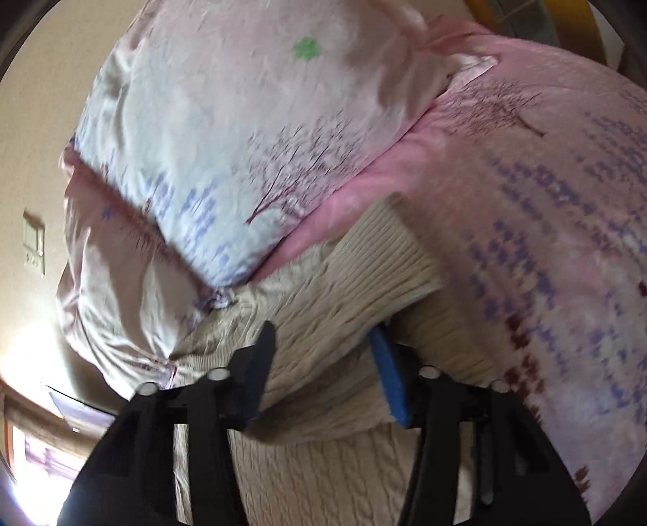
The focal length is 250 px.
The camera sees pixel <371, 54> at a depth of 16 cm.
The camera's distance to pixel <478, 192> comes out to 14 cm.
Looking through the camera, pixel <238, 107> is about 17 cm away.
From where the picture was taken, pixel <274, 226> is about 25 cm away.
Of the pair pixel <401, 383> and pixel <361, 433>, the one farther out is pixel <361, 433>.
In the real scene, pixel <401, 383> and pixel <238, 107> are separated by 22 cm, point to point.
Straight-line distance, pixel <310, 81> to pixel <274, 226>: 15 cm.
Pixel <310, 81> lies at roughly 16 cm from the camera.
